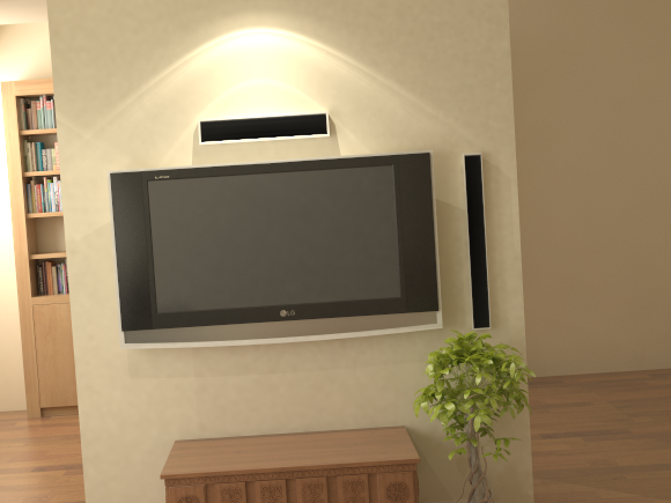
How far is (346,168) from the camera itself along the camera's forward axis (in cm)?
433

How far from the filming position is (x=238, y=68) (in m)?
4.39

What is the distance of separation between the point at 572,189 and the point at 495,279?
3.49m

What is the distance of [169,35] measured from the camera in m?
4.37

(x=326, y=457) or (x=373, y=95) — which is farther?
(x=373, y=95)

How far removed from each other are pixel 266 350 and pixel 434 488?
959 millimetres

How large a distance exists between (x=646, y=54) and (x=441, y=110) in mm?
3865

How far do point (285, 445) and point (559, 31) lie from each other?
15.0ft

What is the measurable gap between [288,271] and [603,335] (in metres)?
4.19

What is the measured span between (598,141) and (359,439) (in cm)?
422

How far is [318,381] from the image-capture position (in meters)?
4.49

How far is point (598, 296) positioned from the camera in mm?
7832

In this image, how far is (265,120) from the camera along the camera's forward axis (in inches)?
172

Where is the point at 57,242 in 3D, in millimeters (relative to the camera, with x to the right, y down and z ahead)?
(-2087, -69, 7614)

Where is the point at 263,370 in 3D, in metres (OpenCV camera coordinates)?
(-0.32, 0.52, 4.48)

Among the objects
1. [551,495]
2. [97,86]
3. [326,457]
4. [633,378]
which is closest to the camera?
[326,457]

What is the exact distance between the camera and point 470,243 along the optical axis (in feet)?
14.6

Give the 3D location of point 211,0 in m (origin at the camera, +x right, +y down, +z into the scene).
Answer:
(-0.53, -1.07, 4.36)

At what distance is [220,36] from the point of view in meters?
4.38

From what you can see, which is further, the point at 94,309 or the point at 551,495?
the point at 551,495

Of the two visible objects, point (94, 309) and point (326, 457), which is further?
point (94, 309)

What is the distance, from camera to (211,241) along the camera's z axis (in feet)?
14.2

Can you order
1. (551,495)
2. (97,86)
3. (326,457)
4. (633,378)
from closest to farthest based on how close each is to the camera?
(326,457)
(97,86)
(551,495)
(633,378)
